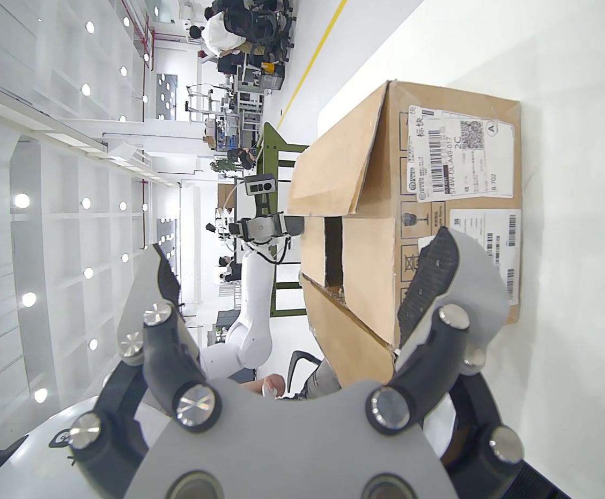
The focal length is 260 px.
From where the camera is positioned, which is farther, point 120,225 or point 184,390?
point 120,225

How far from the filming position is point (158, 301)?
86 millimetres

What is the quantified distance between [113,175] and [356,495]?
7686mm

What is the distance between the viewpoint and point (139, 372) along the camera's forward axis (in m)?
0.074

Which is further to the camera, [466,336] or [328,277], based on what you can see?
[328,277]

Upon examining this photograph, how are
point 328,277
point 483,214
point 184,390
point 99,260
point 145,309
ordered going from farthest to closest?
point 99,260 → point 328,277 → point 483,214 → point 145,309 → point 184,390

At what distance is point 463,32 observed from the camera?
0.288 m

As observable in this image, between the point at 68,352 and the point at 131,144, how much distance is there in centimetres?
429.4

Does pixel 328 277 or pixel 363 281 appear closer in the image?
pixel 363 281

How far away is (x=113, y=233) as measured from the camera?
5872 millimetres

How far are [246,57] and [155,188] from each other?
4.616 metres

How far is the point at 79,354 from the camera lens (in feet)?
15.846

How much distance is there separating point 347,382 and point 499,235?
0.254 m

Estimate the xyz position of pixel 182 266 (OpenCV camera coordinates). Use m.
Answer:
(-3.169, 0.436, 6.616)

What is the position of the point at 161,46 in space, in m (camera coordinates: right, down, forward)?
(-3.388, -4.793, 5.449)

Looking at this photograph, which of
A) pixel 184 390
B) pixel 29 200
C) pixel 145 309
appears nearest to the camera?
pixel 184 390

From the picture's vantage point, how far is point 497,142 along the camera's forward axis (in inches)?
9.25

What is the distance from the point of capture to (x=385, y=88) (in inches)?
7.94

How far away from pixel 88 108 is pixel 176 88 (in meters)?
1.958

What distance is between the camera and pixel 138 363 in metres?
0.074

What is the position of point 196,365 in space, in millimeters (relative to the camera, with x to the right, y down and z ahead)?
(-30, 32, 71)

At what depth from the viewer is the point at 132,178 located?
21.718 ft

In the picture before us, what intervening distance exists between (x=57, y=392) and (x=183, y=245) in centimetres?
371.7
